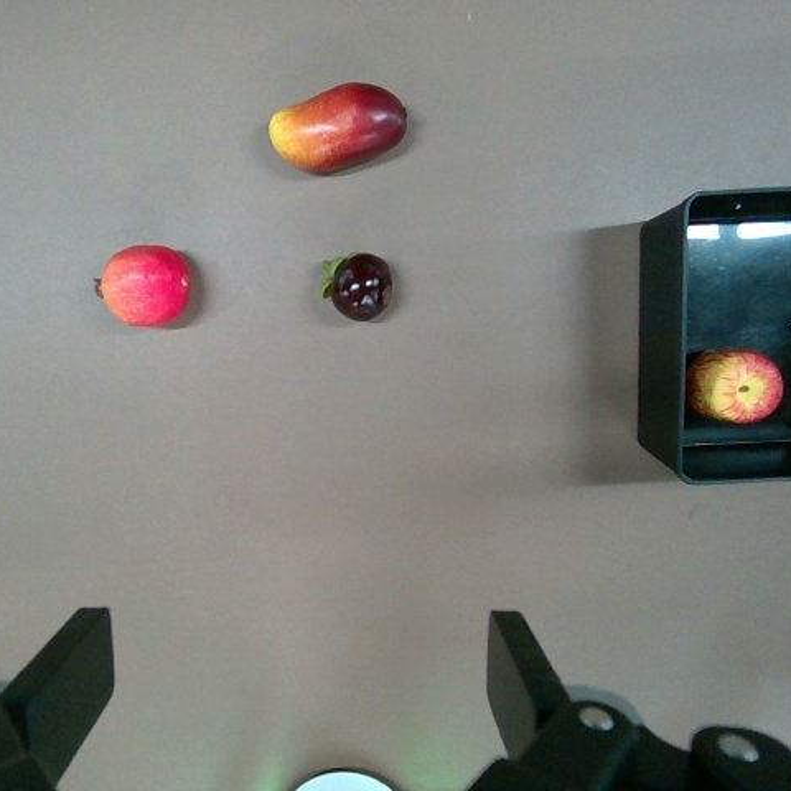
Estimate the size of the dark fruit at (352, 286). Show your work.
Actual span ≈ 6.1 cm
Opposite edges: (323, 286), (391, 286)
Apparent span = 391 − 323 = 68 px
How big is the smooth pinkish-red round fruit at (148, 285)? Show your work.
Actual span ≈ 8.3 cm
Opposite edges: (96, 285), (190, 285)
Apparent span = 190 − 96 = 94 px
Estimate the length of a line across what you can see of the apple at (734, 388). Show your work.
Actual span ≈ 6.5 cm
Opposite edges: (734, 350), (734, 422)
Apparent span = 422 − 350 = 72 px
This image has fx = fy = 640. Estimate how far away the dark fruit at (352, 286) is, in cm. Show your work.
Depth = focal length × actual span ÷ apparent span = 640 × 6.1 ÷ 68 = 57.4 cm
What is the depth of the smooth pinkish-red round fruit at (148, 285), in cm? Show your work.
Depth = focal length × actual span ÷ apparent span = 640 × 8.3 ÷ 94 = 56.5 cm
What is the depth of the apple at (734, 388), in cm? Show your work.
Depth = focal length × actual span ÷ apparent span = 640 × 6.5 ÷ 72 = 57.8 cm
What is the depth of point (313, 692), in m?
0.684
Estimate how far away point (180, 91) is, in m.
0.600
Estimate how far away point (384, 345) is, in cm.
62.9
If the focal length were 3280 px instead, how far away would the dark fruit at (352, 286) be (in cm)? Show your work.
Depth = focal length × actual span ÷ apparent span = 3280 × 6.1 ÷ 68 = 294.2 cm
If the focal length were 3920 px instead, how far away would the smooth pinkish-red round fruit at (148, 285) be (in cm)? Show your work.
Depth = focal length × actual span ÷ apparent span = 3920 × 8.3 ÷ 94 = 346.1 cm
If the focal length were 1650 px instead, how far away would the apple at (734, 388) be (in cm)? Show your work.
Depth = focal length × actual span ÷ apparent span = 1650 × 6.5 ÷ 72 = 149.0 cm
